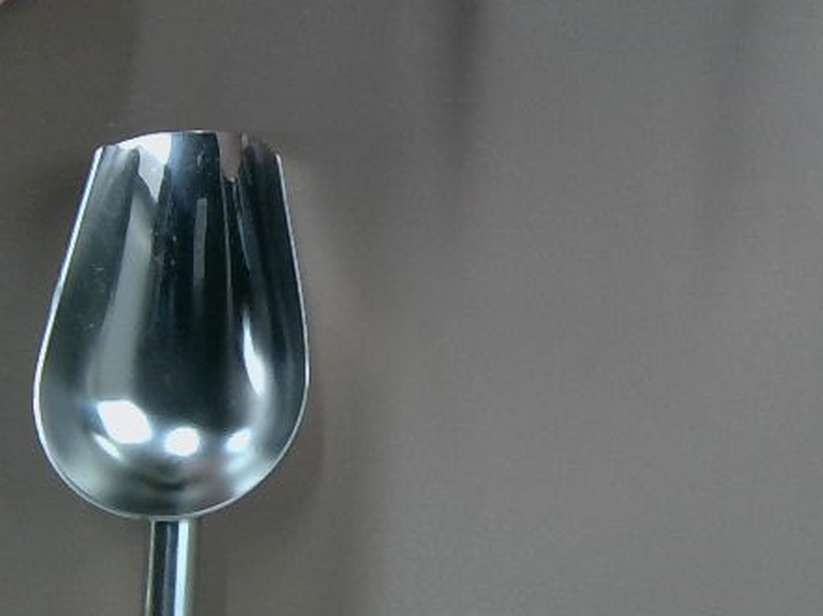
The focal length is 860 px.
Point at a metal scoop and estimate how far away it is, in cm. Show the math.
Pixel: (174, 341)
Edge pixels: (35, 407), (269, 474)
Size in the image = sqrt((269 - 35)^2 + (474 - 407)^2) = 243 px
Actual size: about 8.7 cm
Distance from the camera = focal length * actual size / size in the image = 860 * 8.7 / 243 = 30.8 cm
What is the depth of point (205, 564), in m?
0.353
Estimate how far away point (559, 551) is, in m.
0.357
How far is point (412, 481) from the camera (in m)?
0.354
